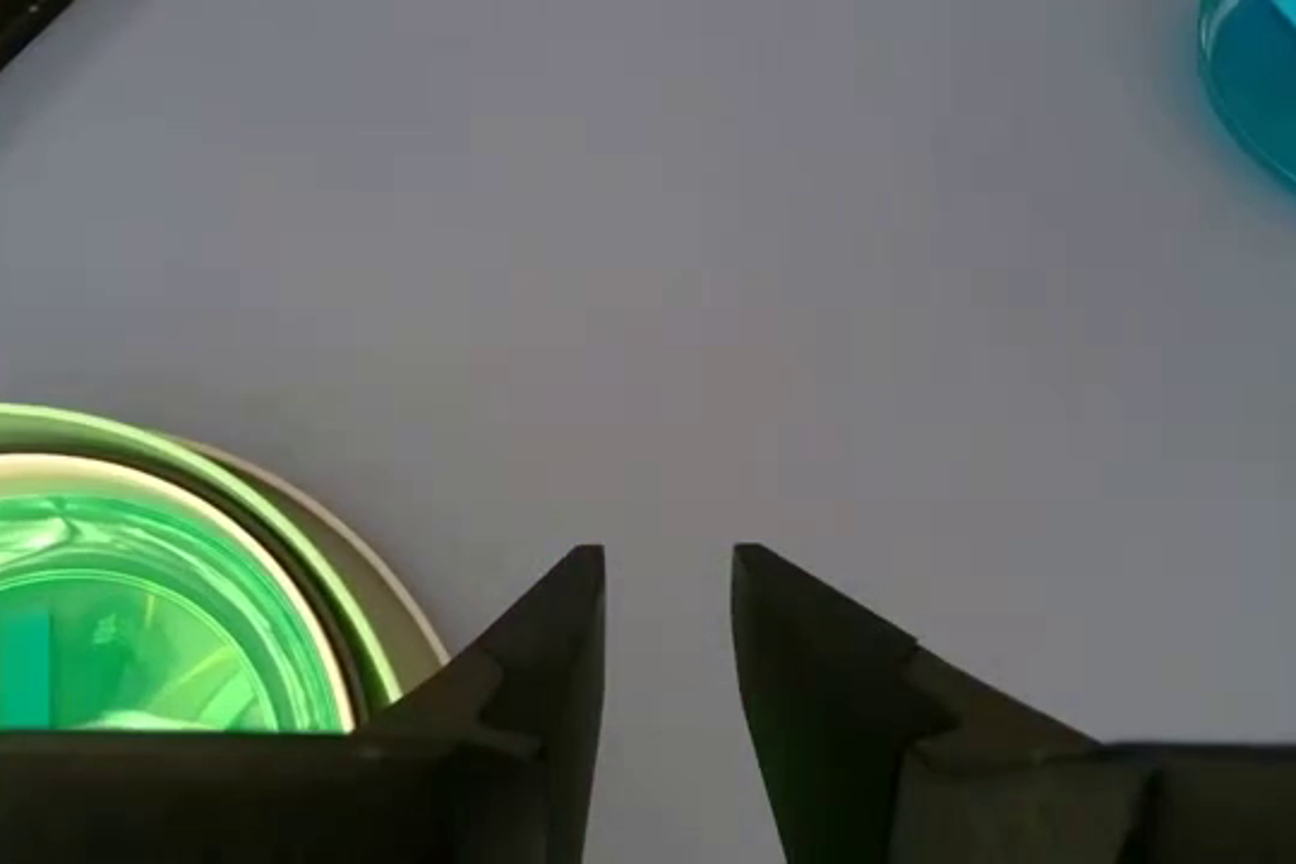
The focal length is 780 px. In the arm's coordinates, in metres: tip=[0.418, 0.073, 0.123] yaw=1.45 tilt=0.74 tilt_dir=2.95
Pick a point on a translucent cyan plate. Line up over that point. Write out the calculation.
Translucent cyan plate: pixel (1275, 44)
Where the gripper would land: (599, 672)
Offset right in the picture ≈ 0.283 m
Offset up in the picture ≈ 0.253 m
Picture right, in the arm's axes = (cos(yaw), sin(yaw)) = (cos(1.45), sin(1.45)) = (0.121, 0.993)
Picture up, in the arm's axes = (-sin(yaw), cos(yaw)) = (-0.993, 0.121)
Move = offset right * picture right + offset up * picture up = 0.283 * (0.121, 0.993) + 0.253 * (-0.993, 0.121) = (-0.217, 0.312) m
Target = tip + move = (0.418, 0.073) + (-0.217, 0.312) = (0.201, 0.385) m
Length of the move = sqrt((-0.217)^2 + 0.312^2) = 0.380 m
Already lined up (within 0.02 m)? 0.380 >= 0.02, so no
